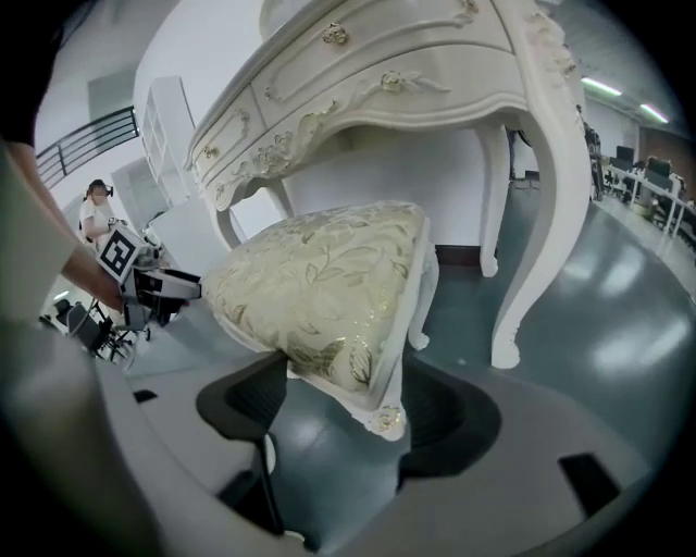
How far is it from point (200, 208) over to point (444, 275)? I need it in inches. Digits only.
61.5
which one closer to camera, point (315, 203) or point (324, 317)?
point (324, 317)
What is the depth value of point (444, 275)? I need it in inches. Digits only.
23.6
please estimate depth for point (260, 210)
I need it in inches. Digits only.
37.4
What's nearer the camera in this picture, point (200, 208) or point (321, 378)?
point (321, 378)
